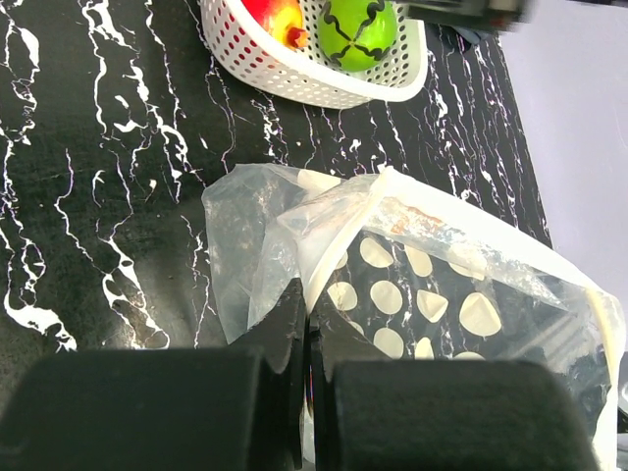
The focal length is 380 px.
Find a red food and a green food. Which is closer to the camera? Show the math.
Red food: pixel (280, 17), depth ≈ 30.9 cm
Green food: pixel (356, 28), depth ≈ 37.0 cm
Comparison: 30.9 < 37.0
Closer: red food
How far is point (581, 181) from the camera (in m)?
0.70
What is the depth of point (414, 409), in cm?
3.2
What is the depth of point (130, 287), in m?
0.28
